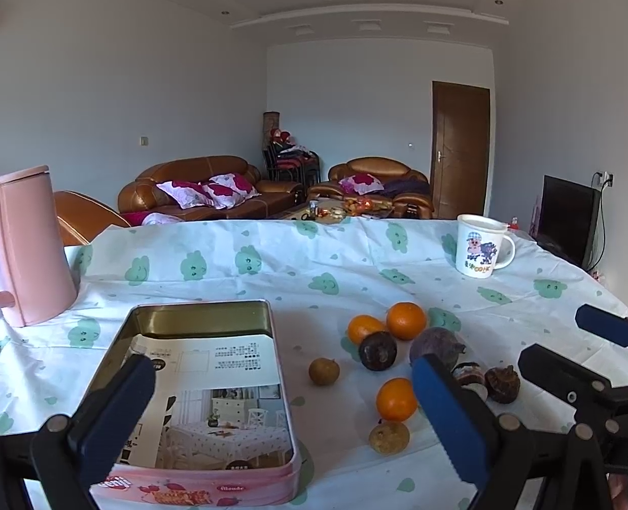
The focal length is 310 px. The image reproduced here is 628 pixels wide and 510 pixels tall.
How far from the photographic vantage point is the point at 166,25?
2.42m

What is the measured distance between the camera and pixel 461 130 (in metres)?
3.87

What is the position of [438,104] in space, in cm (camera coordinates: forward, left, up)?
(386.3, -184.3, 216.9)

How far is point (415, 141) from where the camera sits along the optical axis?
411.5 centimetres

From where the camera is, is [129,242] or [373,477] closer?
[373,477]

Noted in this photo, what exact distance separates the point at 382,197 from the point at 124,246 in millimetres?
3217

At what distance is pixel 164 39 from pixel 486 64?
4262 mm

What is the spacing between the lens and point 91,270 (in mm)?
429

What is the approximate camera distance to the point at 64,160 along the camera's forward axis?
5.898 ft

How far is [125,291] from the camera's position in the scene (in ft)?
1.28

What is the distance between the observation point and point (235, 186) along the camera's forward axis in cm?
313.0

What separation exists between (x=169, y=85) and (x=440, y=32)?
3.60m

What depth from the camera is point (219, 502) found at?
137 millimetres

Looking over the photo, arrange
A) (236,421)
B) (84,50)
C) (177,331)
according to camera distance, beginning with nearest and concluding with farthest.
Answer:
(236,421) < (177,331) < (84,50)

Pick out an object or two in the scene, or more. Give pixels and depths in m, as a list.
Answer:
- pink kettle [18, 246]: 0.267 m
- open pink tin [209, 428]: 0.204 m

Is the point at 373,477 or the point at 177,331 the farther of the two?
the point at 177,331

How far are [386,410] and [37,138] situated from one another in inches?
105.78

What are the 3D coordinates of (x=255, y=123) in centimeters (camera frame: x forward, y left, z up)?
(442.5, 85.6, 203.9)
